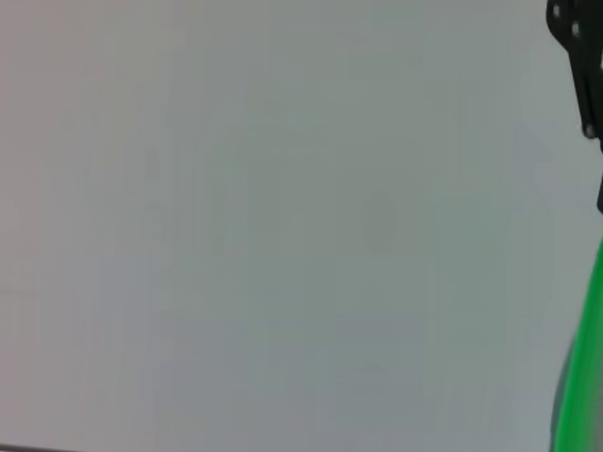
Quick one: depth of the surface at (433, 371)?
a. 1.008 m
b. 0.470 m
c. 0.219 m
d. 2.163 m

b

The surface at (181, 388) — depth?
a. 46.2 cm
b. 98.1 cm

a

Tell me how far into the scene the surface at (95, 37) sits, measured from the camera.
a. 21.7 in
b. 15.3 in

a

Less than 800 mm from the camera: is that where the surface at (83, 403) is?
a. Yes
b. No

a

